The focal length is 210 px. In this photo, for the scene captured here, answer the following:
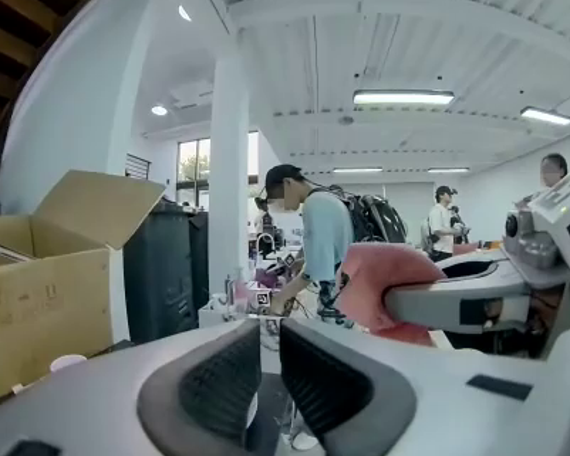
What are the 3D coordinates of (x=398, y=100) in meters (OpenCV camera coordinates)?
(1.329, -1.450, 2.093)

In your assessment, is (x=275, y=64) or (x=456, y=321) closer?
(x=456, y=321)

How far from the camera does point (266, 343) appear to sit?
87.8cm

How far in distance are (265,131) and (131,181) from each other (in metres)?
2.813

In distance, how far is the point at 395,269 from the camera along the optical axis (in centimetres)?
15.8

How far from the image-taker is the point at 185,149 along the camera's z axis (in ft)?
12.505

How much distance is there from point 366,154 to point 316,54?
268.2 cm

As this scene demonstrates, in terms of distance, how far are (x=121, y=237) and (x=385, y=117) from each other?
144.72 inches

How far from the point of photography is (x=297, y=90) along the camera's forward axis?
2.516 metres

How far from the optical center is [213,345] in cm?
7.4

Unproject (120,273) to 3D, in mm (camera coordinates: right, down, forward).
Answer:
(-656, 191, 714)

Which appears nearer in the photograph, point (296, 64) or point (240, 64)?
point (240, 64)

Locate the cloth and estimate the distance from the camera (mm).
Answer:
(393, 281), 161 mm

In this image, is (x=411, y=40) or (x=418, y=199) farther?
(x=418, y=199)

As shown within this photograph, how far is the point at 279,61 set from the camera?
6.456 feet

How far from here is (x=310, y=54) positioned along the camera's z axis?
6.074 ft

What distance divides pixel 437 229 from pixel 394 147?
1.989 meters

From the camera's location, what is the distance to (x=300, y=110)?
9.893 feet
